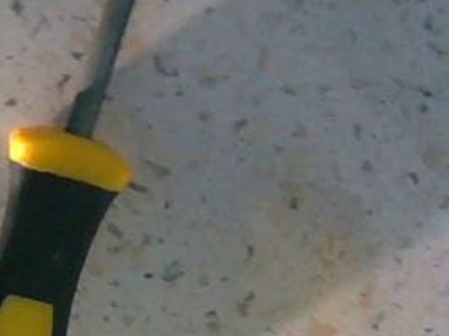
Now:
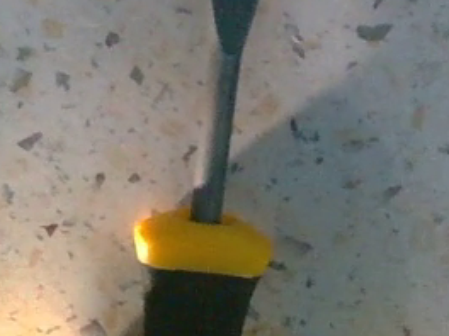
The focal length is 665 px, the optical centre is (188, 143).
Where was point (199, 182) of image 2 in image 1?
[75, 104]
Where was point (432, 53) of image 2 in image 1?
[275, 5]
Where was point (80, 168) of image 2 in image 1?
out of view
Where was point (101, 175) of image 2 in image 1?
out of view
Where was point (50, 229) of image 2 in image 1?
out of view
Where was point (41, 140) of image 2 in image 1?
out of view
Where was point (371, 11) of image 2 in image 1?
out of view
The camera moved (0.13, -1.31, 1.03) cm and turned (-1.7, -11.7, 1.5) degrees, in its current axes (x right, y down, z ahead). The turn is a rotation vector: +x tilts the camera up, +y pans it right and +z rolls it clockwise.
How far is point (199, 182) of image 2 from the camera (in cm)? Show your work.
In image 1: (75, 104)
Lens distortion: small
Without the rotation = (75, 104) rotated by (1.7, 11.7, -1.5) degrees = (211, 86)
Shift in y = 86 − 182 = -96 px
Pixels from centre = 86 − 143 = -57 px
Depth = (focal length × move down − pixels from centre × move ahead) / shift = (665 × (-1.31) − (-57) × 1.03) / (-96) = (-871.15 − (-58.71)) / (-96) = -812.44 / (-96) = 8.5 cm
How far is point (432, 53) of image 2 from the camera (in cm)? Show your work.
In image 1: (275, 5)
Lens distortion: small
Without the rotation = (275, 5) rotated by (1.7, 11.7, -1.5) degrees = (416, -27)
Shift in y = -27 − 53 = -80 px
Pixels from centre = -27 − 143 = -170 px
Depth = (focal length × move down − pixels from centre × move ahead) / shift = (665 × (-1.31) − (-170) × 1.03) / (-80) = (-871.15 − (-175.1)) / (-80) = -696.05 / (-80) = 8.7 cm
